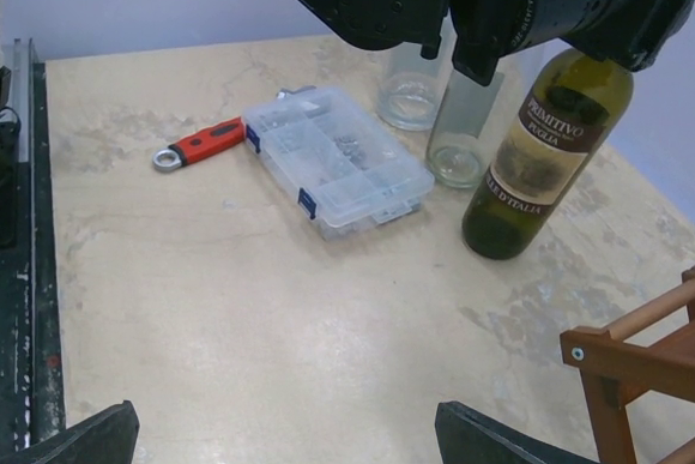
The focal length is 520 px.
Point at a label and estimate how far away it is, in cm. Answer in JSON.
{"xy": [548, 144], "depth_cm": 42.4}
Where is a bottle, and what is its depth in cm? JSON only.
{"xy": [579, 96], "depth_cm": 39.6}
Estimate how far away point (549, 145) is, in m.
0.42
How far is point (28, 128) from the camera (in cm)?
62.2
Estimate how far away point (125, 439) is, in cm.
13.4
